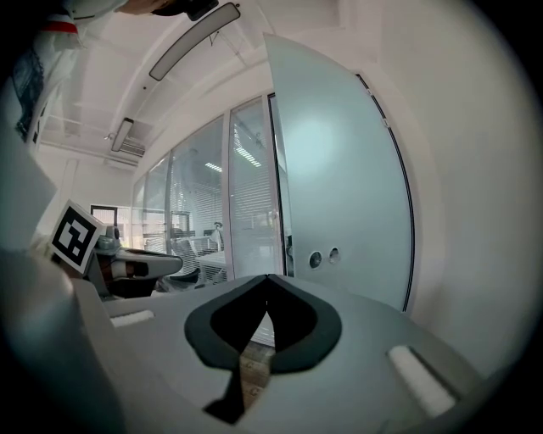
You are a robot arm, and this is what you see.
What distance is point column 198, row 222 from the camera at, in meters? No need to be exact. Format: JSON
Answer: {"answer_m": 1.16}
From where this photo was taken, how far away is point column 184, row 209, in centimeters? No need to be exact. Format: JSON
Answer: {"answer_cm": 126}
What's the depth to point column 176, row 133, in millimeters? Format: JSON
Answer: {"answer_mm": 1471}
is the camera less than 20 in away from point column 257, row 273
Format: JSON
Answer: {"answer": false}
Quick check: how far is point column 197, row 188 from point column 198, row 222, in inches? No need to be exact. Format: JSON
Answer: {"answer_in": 14}
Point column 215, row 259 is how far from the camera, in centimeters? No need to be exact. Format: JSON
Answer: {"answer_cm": 107}
